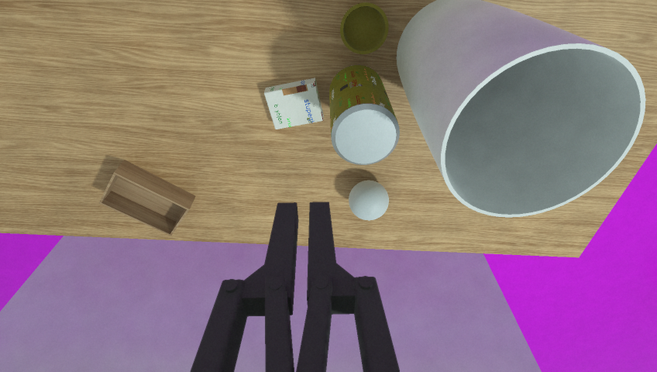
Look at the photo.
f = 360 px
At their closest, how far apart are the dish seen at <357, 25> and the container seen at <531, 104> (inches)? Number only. 0.7
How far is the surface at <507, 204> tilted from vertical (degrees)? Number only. 0
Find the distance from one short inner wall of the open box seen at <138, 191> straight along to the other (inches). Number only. 3.9
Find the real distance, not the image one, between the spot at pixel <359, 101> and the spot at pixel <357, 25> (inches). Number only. 4.6
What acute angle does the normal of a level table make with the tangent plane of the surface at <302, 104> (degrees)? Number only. 90
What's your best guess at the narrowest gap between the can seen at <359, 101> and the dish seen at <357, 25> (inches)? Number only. 0.6
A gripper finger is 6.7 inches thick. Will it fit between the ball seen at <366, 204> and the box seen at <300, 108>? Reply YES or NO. NO.
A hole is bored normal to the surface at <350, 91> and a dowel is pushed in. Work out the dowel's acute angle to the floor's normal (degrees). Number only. 90
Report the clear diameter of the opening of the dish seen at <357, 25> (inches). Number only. 1.8
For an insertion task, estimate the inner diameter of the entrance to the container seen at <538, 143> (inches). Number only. 4.8
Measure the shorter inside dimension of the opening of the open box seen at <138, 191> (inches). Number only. 2.3
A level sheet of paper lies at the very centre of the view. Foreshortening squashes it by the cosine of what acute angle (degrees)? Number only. 36
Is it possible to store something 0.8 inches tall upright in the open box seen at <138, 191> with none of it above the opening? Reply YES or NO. YES.
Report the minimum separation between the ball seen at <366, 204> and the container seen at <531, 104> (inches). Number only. 4.8
